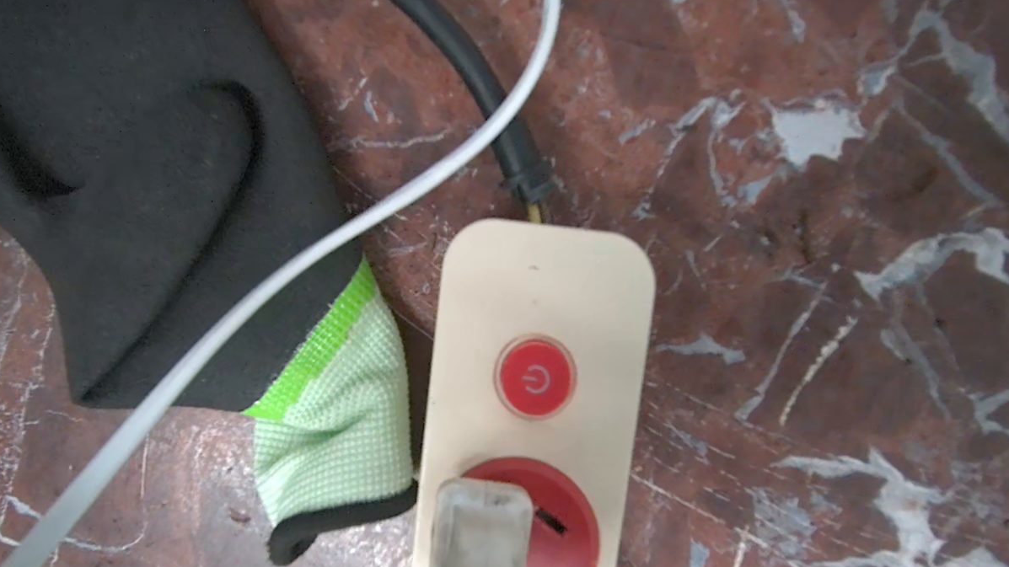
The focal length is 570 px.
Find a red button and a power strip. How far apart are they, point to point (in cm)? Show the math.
Red button: at (533, 369), depth ≈ 12.3 cm
Power strip: at (544, 291), depth ≈ 12.1 cm
Difference in the image plane ≈ 1.6 cm
Depth difference = 12.3 - 12.1 = 0.2 cm
Straight-line distance = √(difference in the image plane² + depth difference²) = √(1.6² + 0.2²) = 1.6 cm
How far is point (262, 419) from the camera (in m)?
0.156
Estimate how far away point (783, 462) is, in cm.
14.9
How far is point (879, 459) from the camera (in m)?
0.147
